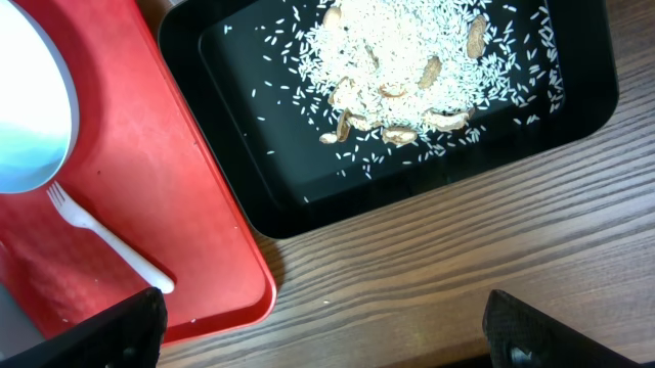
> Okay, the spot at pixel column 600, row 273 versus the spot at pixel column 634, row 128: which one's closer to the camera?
The spot at pixel column 634, row 128.
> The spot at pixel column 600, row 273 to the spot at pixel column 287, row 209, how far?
Around 11.3 inches.
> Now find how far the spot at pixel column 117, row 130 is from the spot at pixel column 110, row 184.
Around 2.2 inches.
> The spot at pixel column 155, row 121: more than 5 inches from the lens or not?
Yes.
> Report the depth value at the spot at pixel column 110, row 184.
Around 12.6 inches.
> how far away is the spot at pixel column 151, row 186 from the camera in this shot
Around 12.4 inches.
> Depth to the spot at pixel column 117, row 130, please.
Around 11.8 inches.
